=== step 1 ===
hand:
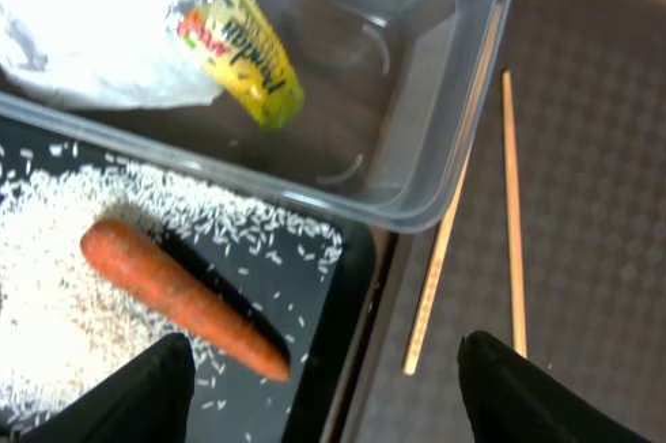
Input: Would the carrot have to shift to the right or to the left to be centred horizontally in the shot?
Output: right
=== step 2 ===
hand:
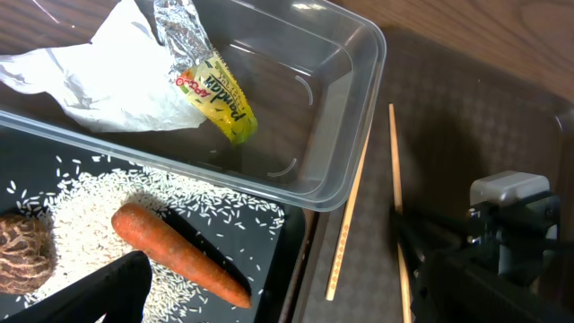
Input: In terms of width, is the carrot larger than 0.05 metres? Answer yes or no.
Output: no
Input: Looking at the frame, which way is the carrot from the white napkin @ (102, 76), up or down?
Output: down
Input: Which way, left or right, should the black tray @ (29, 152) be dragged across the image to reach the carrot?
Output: right
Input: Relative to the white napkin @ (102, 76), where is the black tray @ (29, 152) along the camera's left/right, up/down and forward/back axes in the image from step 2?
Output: left: 0.057 metres; down: 0.061 metres; back: 0.002 metres
